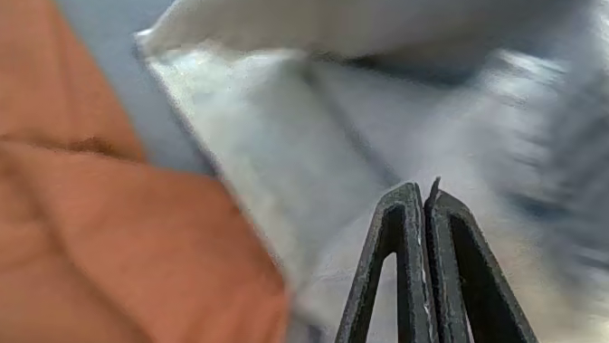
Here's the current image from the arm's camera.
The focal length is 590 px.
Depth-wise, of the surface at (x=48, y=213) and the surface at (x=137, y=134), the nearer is the surface at (x=48, y=213).
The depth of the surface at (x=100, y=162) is thirty-eight centimetres.
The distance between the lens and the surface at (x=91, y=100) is forty-one centimetres.
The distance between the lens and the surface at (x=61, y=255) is thirty-seven centimetres.
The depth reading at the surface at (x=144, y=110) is forty-five centimetres.
